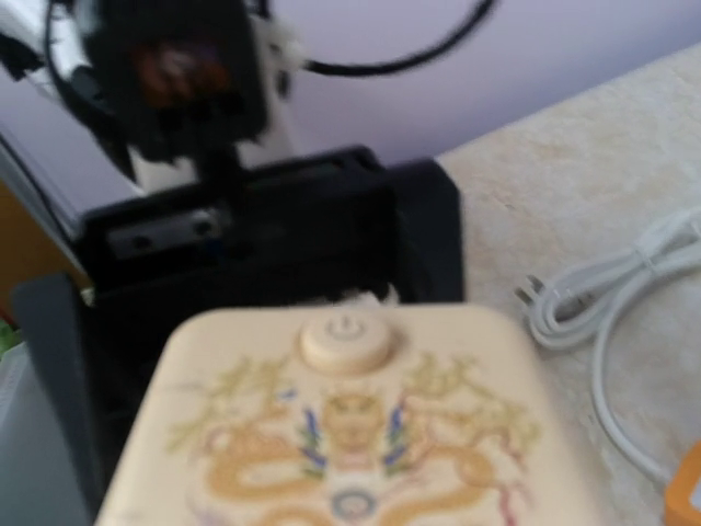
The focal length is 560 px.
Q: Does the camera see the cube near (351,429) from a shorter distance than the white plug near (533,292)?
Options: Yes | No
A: Yes
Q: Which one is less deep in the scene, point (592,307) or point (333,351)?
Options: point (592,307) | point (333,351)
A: point (333,351)
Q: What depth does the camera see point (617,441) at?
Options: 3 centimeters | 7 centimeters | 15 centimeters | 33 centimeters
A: 33 centimeters
